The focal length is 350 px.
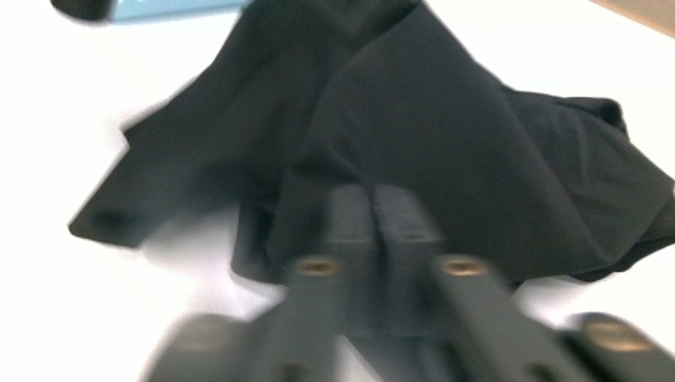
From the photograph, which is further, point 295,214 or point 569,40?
point 569,40

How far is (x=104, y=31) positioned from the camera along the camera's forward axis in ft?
0.808

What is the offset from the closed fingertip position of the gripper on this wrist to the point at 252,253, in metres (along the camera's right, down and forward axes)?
(-0.041, 0.017, 0.018)

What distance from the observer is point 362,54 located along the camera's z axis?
0.470 feet

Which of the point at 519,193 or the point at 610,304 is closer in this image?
the point at 519,193

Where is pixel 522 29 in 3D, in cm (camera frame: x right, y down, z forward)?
(16.1, -14.0, 29.8)

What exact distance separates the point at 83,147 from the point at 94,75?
6.5 cm

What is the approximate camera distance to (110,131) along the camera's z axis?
0.186m

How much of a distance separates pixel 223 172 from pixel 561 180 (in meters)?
0.129

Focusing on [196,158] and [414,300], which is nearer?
[414,300]

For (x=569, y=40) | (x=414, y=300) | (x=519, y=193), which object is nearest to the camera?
(x=414, y=300)

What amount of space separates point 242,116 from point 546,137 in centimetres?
12.5

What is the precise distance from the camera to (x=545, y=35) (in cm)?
29.2

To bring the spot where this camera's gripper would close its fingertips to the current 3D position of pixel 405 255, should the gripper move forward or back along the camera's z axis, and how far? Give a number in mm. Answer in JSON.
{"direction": "back", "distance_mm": 38}

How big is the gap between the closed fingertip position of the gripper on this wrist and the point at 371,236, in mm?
34

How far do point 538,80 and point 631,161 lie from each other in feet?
0.458

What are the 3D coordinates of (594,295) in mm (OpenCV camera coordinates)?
(109, 44, 145)

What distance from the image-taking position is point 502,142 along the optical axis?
11.6 cm

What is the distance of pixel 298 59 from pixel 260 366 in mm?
134

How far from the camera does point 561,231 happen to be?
10.0 cm

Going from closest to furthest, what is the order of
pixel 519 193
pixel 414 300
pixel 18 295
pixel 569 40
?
pixel 414 300 < pixel 519 193 < pixel 18 295 < pixel 569 40

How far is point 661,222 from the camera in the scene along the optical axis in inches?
4.81

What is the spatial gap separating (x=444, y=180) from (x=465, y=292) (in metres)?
0.062

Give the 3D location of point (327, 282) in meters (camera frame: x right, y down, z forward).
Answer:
(-0.002, 0.018, 0.066)

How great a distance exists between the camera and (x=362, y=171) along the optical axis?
12.7 cm

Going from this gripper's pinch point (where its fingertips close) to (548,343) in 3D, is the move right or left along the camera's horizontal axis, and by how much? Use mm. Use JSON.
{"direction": "right", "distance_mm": 22}

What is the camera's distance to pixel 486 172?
4.52 inches
